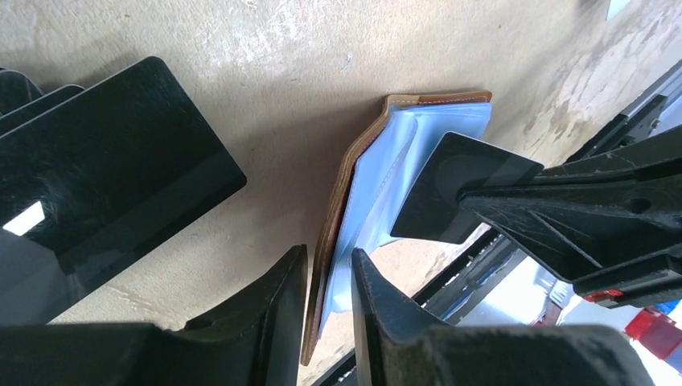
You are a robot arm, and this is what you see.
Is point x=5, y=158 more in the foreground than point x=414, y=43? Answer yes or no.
yes
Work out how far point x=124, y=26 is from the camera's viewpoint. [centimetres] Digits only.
9.5
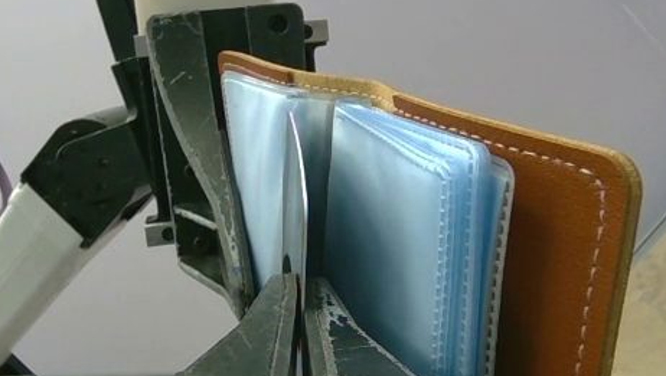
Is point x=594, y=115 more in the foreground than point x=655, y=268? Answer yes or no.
no
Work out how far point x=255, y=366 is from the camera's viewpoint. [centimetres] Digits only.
8.7
